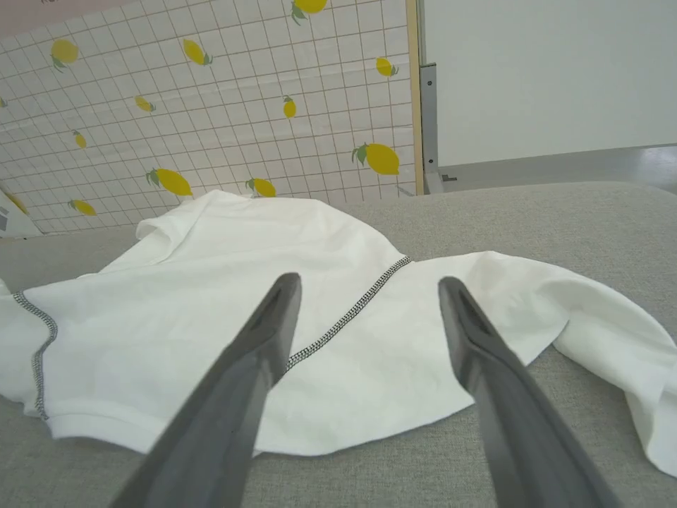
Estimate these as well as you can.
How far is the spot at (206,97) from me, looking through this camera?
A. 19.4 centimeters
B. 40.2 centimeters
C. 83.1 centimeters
C.
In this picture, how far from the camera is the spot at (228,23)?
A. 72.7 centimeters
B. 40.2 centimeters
A.
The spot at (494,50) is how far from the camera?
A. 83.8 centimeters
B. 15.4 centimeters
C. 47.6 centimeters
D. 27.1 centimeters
A.
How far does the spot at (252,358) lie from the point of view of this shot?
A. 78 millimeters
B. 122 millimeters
A.
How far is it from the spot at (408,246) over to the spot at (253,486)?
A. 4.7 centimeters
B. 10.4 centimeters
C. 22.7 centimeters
C.
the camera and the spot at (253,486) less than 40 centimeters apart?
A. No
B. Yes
B.
